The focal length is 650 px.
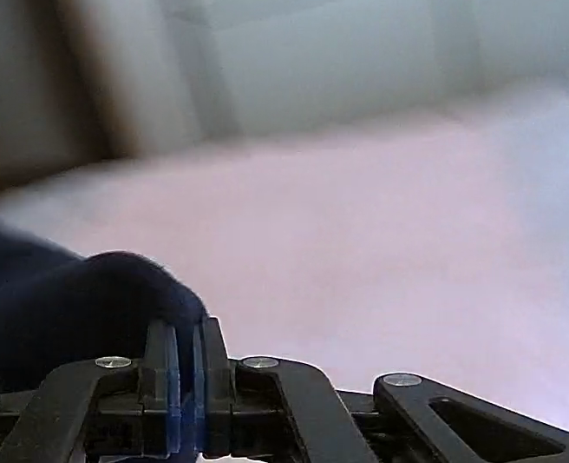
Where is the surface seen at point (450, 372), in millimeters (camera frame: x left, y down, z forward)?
(-178, 150, 662)

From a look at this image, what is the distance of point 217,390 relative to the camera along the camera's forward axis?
0.096 m

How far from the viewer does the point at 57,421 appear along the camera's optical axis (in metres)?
0.075

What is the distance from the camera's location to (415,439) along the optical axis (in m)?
0.078

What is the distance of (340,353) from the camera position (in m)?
0.740

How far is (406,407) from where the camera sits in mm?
85

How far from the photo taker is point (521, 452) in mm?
77

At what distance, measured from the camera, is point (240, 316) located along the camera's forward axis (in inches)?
33.52

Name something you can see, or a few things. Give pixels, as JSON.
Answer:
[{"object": "pink bed", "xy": [359, 236]}]

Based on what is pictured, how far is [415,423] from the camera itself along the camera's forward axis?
0.262ft
